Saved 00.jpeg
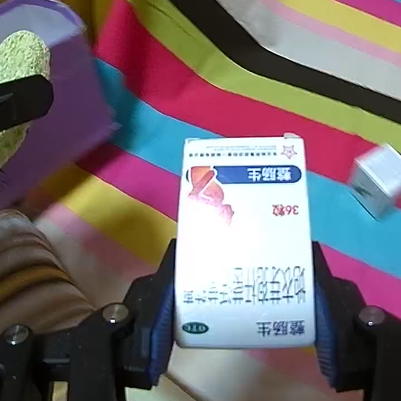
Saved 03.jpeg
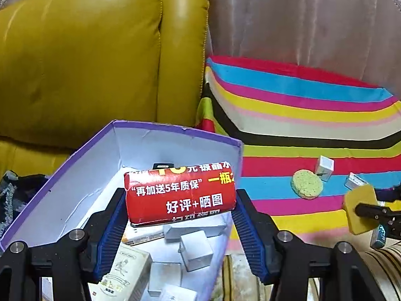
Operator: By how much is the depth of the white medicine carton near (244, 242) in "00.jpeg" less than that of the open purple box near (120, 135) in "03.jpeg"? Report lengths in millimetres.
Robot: 299 millimeters
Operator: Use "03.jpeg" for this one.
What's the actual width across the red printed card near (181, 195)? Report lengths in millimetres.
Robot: 26 millimeters
